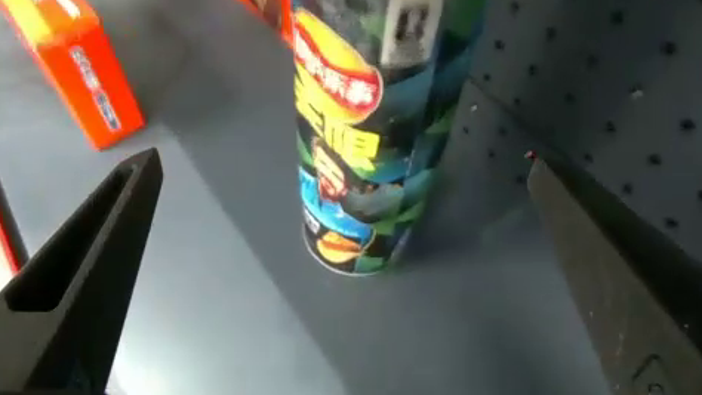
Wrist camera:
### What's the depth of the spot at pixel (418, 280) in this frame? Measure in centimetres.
30.8

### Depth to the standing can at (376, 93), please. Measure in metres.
0.168

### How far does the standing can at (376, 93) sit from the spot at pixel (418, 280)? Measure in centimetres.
16.9

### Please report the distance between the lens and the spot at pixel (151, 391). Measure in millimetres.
268

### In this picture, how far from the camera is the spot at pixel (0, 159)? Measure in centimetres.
34.0

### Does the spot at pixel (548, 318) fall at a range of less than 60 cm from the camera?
yes

